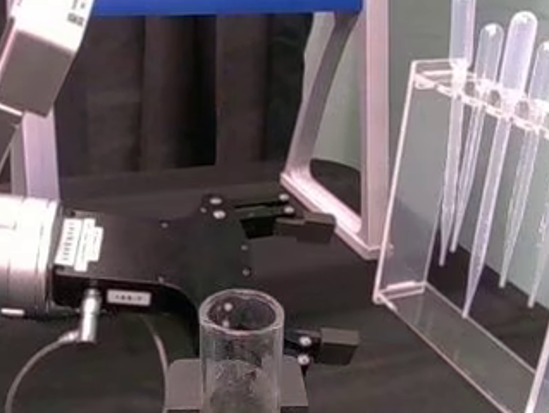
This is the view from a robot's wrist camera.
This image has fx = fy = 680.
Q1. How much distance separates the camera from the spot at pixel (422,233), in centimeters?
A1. roughly 55.1 cm

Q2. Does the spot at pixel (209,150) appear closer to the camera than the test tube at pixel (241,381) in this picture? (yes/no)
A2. no

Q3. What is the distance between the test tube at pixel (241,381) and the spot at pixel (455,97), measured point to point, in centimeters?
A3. roughly 36.1 cm

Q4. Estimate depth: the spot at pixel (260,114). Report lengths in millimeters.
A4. roughly 906 mm

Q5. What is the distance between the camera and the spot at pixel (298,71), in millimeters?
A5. roughly 904 mm

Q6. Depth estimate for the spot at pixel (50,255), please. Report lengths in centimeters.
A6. roughly 32.1 cm

